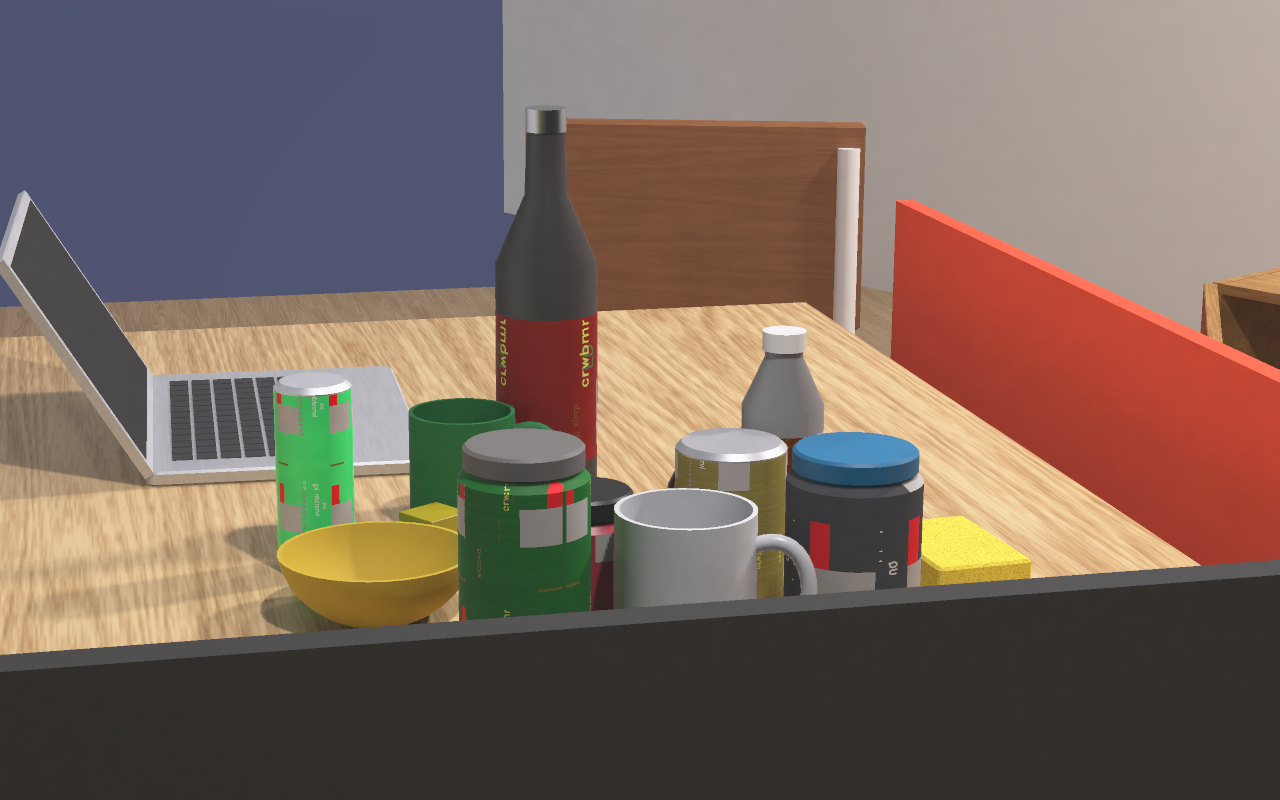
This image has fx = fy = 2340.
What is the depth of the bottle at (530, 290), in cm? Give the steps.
True span ≈ 7.4 cm
Opposite edges: (495, 290), (596, 290)
Apparent span = 596 - 495 = 101 px
Distance = focal length · true span / apparent span = 2340 · 7.4 / 101 = 171.4 cm
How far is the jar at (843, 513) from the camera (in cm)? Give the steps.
True span ≈ 8.4 cm
Opposite edges: (785, 513), (922, 513)
Apparent span = 922 - 785 = 137 px
Distance = focal length · true span / apparent span = 2340 · 8.4 / 137 = 143.5 cm
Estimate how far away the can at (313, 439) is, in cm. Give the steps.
True span ≈ 10.5 cm
Opposite edges: (311, 373), (316, 528)
Apparent span = √((316 - 311)² + (528 - 373)²) = 155 px
Distance = focal length · true span / apparent span = 2340 · 10.5 / 155 = 158.5 cm
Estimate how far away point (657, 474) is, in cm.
186.2
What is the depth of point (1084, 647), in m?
1.047
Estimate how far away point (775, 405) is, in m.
1.581
